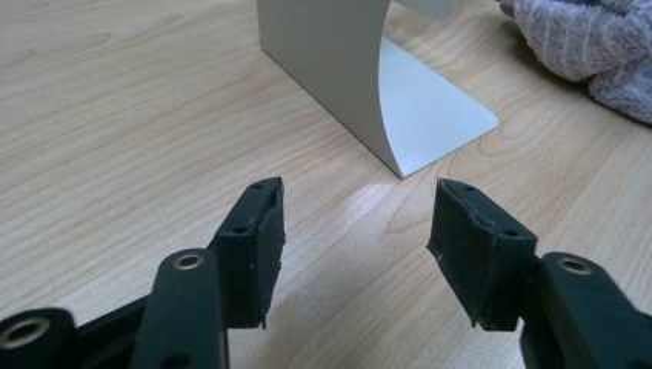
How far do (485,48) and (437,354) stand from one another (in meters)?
0.228

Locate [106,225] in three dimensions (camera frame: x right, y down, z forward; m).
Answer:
(-0.086, 0.016, 0.130)

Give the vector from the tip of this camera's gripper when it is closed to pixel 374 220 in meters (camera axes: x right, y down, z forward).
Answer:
(0.011, 0.008, 0.029)

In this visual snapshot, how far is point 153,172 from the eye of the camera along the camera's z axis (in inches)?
5.85

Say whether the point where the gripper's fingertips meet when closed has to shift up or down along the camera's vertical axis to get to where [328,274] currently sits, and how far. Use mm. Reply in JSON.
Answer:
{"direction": "down", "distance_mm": 26}

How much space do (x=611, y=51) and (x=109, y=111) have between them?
0.271 metres

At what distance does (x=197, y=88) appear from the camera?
190mm

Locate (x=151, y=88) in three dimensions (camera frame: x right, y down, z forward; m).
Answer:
(-0.099, -0.054, 0.187)

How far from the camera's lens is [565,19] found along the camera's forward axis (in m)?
0.201

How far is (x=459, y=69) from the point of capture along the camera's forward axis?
22.7 cm

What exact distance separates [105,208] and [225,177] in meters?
0.049

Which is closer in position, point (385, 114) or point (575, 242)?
point (575, 242)

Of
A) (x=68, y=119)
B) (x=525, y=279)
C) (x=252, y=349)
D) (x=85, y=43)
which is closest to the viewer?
(x=525, y=279)

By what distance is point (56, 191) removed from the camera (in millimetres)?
138

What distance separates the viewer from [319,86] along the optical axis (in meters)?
0.183

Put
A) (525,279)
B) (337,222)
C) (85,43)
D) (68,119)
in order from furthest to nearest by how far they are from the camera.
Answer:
1. (85,43)
2. (68,119)
3. (337,222)
4. (525,279)

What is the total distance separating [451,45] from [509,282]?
8.91 inches

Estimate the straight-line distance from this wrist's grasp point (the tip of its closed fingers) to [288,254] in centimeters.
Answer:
3.5

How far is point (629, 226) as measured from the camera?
15.2cm

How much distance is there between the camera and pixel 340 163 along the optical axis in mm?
162

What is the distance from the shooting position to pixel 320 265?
127mm

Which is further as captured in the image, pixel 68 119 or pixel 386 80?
pixel 386 80

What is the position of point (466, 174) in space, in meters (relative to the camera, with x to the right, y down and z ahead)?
(0.069, -0.005, 0.165)

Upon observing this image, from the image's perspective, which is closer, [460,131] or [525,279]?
[525,279]

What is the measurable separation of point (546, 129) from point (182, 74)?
0.216 meters

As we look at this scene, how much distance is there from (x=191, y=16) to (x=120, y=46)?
5.9cm

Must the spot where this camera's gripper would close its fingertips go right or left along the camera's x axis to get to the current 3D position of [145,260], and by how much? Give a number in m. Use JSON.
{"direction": "left", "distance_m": 0.076}
